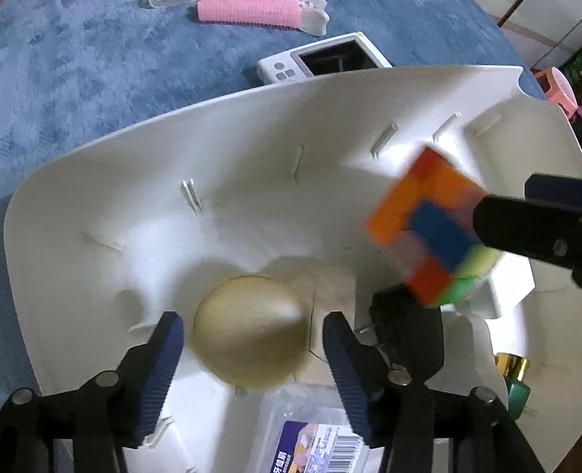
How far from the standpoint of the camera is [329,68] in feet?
0.589

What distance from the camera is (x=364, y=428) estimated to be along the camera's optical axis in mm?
66

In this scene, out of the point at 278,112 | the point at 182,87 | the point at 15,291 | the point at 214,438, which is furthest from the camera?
the point at 182,87

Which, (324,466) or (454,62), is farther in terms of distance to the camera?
(454,62)

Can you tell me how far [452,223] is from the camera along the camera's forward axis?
114 mm

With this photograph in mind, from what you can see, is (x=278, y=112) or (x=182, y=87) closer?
(x=278, y=112)

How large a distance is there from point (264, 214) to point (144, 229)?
69mm

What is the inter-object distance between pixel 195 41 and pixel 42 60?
14.5 cm

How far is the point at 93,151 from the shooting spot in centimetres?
8.2

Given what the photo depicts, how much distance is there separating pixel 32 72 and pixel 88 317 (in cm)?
23.0

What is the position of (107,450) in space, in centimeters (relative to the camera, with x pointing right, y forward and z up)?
(-3.6, 4.4, -4.5)

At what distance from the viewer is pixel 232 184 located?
16.0 cm

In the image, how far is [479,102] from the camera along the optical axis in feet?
0.545

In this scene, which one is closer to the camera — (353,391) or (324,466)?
(353,391)

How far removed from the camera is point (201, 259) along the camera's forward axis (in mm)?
163

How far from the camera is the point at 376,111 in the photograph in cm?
13.6

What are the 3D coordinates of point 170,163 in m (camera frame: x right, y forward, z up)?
(-0.047, 0.113, 0.029)

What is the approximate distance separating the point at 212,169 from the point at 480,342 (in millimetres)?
178

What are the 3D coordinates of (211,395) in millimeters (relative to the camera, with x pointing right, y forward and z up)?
(-42, 149, -88)

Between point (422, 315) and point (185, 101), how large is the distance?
195mm

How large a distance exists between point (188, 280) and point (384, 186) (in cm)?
13.3

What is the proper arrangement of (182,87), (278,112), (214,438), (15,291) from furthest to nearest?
(182,87), (214,438), (278,112), (15,291)

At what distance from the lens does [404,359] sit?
148mm
